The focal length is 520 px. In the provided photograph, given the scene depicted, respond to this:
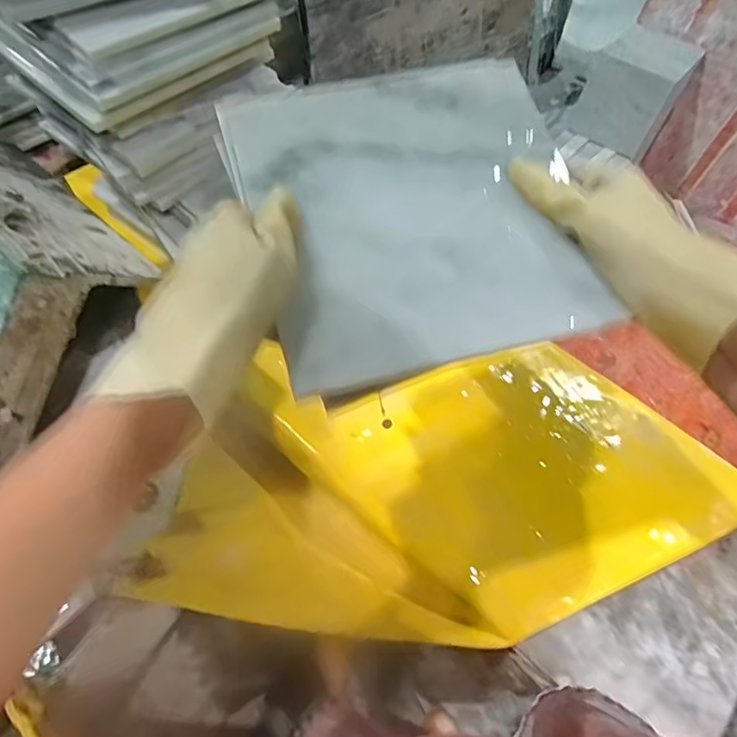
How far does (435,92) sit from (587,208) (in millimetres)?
130

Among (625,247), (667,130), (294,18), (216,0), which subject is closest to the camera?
(625,247)

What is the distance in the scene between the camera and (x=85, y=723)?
0.534m

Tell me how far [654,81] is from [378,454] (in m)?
1.330

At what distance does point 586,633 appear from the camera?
1.574 feet

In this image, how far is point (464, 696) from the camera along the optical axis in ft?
3.617

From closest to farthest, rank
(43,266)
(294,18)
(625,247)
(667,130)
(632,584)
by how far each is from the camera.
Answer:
1. (625,247)
2. (43,266)
3. (632,584)
4. (294,18)
5. (667,130)

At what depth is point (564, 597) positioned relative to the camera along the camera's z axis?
49.4 centimetres

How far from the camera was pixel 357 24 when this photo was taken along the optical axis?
128.7 cm

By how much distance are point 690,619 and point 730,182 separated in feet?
4.685

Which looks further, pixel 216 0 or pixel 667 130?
pixel 667 130

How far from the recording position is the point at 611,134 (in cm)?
137.2

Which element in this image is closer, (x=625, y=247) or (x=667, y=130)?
(x=625, y=247)

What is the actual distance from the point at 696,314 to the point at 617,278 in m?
0.045

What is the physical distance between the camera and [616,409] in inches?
23.84

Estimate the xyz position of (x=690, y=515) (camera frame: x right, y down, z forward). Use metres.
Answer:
(0.334, 0.152, 0.543)

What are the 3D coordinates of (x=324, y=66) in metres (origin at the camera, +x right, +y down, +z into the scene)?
(-0.109, -0.743, 1.288)

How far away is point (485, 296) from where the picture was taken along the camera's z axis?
300mm

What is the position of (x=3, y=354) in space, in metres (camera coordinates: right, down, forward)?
(-0.266, -0.010, 0.381)

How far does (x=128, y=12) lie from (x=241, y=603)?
1.749 ft

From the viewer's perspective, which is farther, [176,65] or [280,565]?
[280,565]

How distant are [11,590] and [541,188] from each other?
32.0 cm

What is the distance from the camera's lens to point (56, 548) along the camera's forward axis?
0.206m
